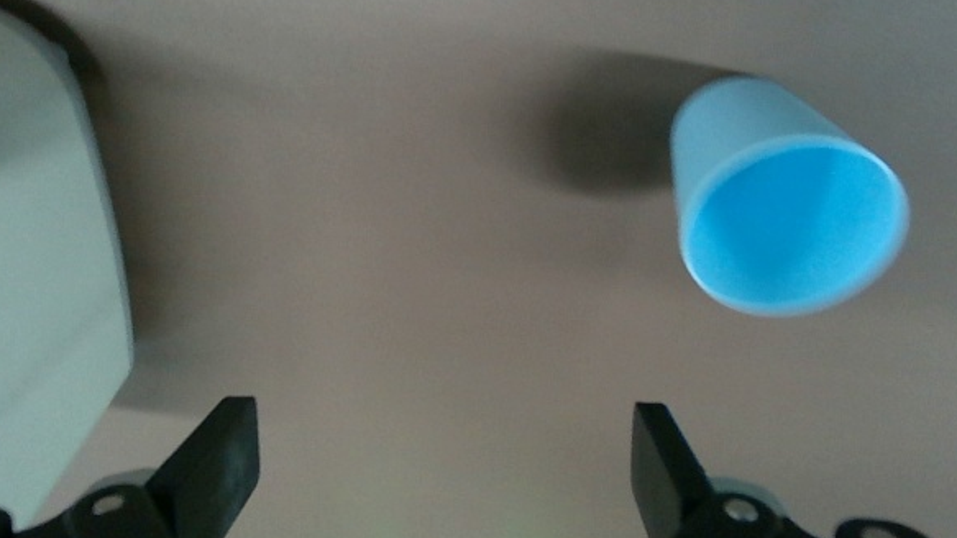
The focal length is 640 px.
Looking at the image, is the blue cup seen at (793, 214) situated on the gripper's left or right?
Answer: right
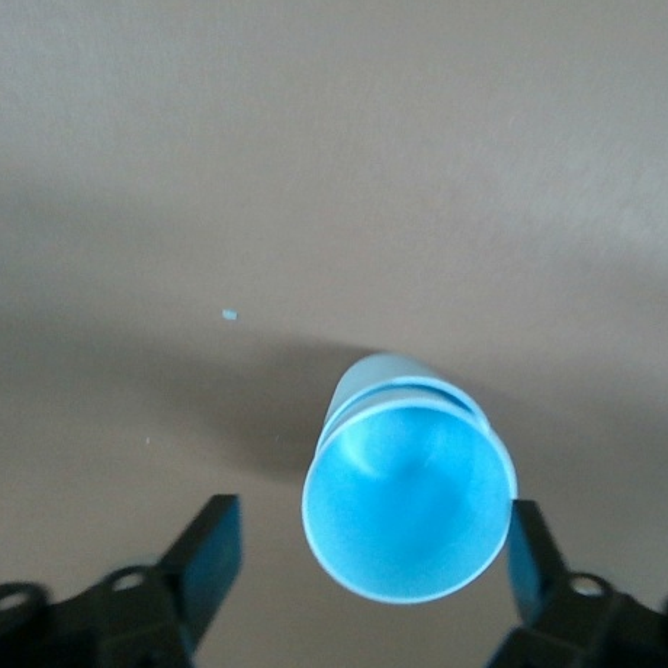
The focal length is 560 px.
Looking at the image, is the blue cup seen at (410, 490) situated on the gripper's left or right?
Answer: right
